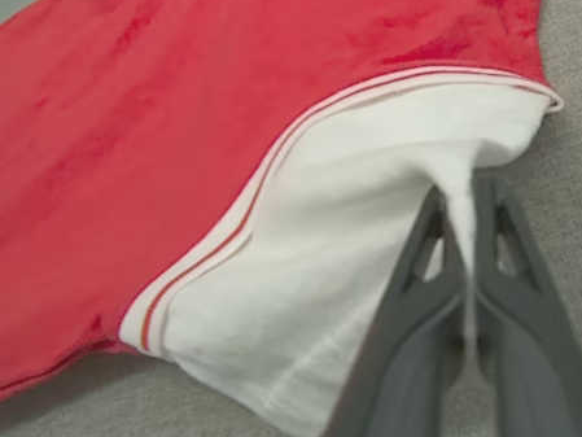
### how far between the spot at (144, 235) and the spot at (101, 289)
Report lengths in metres.
0.022 m.

### What depth does the camera see the spot at (301, 26) at, in metres?
0.253 m.

### does the spot at (240, 123) exceed 0.2 m in distance from the camera
(Y/N)
Y.

### What is the distance between the camera and the spot at (152, 170), in metres?
0.262 m.

### From the camera, how far is the spot at (11, 39), in metres?
0.428 m.

### What's the distance to the spot at (101, 289) from the camera position, in metres?
0.233 m.

### Could you estimate how far the spot at (191, 425) is from the camera, in metres?
0.209 m.

